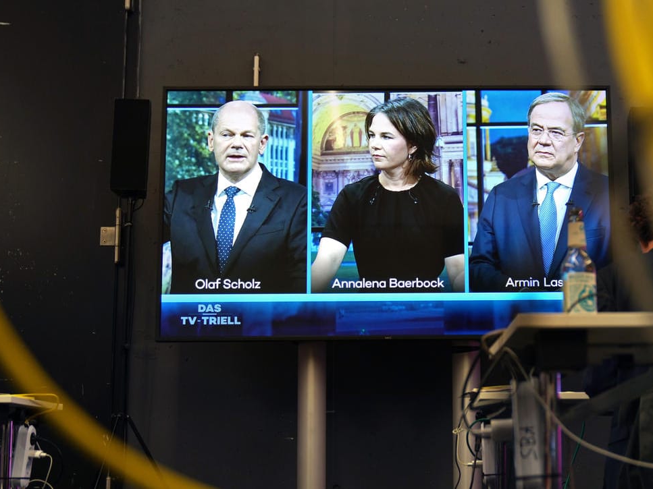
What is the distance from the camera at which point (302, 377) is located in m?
3.71

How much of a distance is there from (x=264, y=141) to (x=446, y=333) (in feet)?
3.83

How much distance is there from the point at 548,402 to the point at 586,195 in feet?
7.15

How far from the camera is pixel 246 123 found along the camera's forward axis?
385 cm

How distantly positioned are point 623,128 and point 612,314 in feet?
9.19

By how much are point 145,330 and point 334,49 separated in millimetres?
1671

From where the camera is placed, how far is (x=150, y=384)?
4.07m

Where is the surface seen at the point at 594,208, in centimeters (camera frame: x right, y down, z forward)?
(116, -16, 370)

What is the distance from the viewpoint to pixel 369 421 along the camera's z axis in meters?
4.00

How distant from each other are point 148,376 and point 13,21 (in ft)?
6.22

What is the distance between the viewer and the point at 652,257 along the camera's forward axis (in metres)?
2.56

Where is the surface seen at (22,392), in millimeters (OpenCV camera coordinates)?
(-1418, 690, 4014)

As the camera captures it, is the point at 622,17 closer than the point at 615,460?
No

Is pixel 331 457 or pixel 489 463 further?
pixel 331 457

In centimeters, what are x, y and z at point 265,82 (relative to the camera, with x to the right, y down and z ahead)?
(-30, -81, 428)

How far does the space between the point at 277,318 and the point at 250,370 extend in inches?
20.0

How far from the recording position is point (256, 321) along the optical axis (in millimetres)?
3666

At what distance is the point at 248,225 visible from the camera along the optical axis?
378cm

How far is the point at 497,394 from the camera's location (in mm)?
2712

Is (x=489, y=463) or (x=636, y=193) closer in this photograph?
(x=489, y=463)

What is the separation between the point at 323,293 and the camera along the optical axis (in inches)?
145
